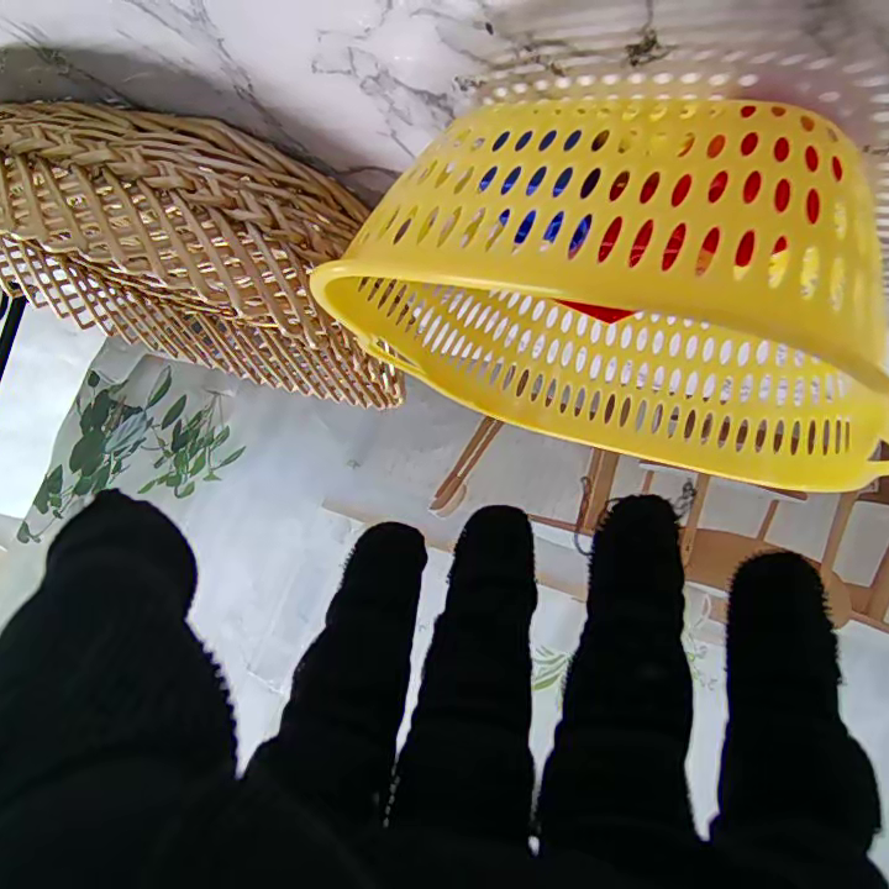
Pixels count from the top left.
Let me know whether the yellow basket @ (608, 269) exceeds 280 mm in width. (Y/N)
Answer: N
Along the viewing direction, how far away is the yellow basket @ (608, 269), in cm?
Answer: about 14.0 cm
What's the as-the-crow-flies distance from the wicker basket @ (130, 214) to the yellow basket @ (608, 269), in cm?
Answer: about 19.0 cm
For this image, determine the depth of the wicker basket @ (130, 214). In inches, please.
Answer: about 9.7 in
